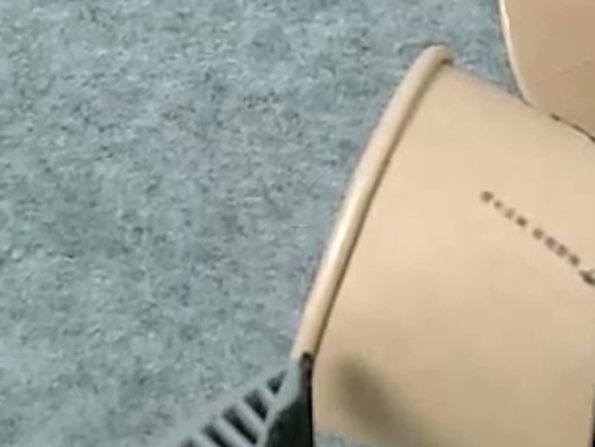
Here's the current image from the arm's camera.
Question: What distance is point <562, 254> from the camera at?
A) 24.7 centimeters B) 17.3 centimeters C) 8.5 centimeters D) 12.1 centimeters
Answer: D

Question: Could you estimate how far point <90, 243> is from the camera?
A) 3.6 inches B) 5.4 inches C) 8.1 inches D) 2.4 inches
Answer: C

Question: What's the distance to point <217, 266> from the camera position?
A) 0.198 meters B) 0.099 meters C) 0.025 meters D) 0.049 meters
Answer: A

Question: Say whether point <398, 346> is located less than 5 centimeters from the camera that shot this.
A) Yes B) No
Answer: B

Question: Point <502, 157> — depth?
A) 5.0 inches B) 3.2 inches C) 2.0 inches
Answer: A

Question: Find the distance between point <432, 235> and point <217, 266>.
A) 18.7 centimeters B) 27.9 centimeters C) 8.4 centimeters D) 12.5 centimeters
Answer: C

